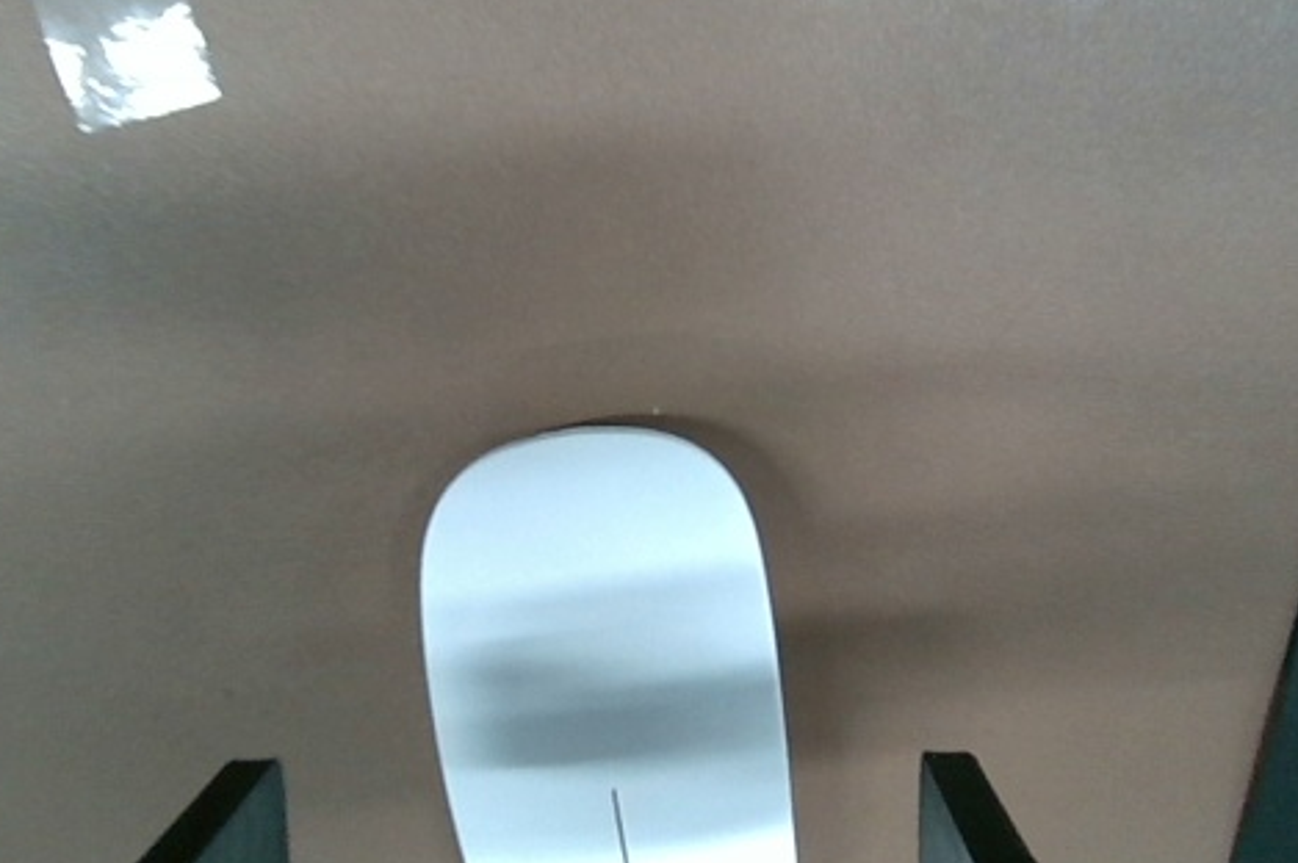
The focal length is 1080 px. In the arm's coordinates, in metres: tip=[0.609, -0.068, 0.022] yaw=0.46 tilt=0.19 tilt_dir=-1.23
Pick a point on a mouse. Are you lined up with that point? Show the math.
Mouse: pixel (596, 596)
Spot straight below the gripper: (616, 710)
Error right in the picture ≈ -0.002 m
Error up in the picture ≈ 0.020 m
Picture right, in the arm's axes = (cos(yaw), sin(yaw)) = (cos(0.46), sin(0.46)) = (0.896, 0.444)
Picture up, in the arm's axes = (-sin(yaw), cos(yaw)) = (-0.444, 0.896)
Move = error right * picture right + error up * picture up = -0.002 * (0.896, 0.444) + 0.020 * (-0.444, 0.896) = (-0.011, 0.017) m
Target = tip + move = (0.609, -0.068) + (-0.011, 0.017) = (0.598, -0.051) m
Length of the move = sqrt((-0.011)^2 + 0.017^2) = 0.02025 m
Lined up (within 0.02 m)? 0.02025 >= 0.02, so no
